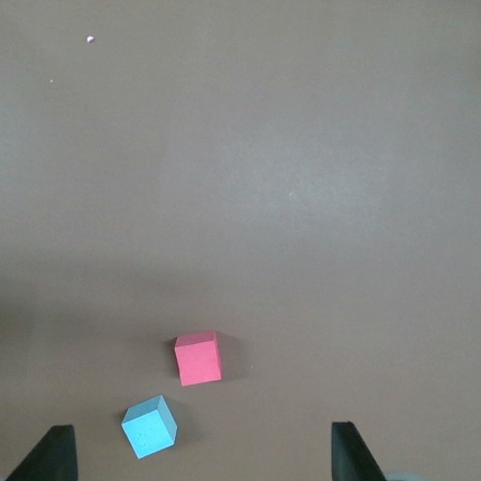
- Find the true width of the pink-red cube at [197, 350]. Measure in millimetres. Use a full sentence.
- To grasp the pink-red cube at [197, 350], the gripper must open about 60 millimetres.
- What's the actual width across the light blue cube at [149, 425]? Measure in millimetres. Use a full sentence.
- The width of the light blue cube at [149, 425] is 70 millimetres.
- If you measured straight from the light blue cube at [149, 425] to the pink-red cube at [197, 350] with a ruler, what would you get? Measure in millimetres. Use a full sentence.
- As the crow flies, the light blue cube at [149, 425] to the pink-red cube at [197, 350] is 135 millimetres.
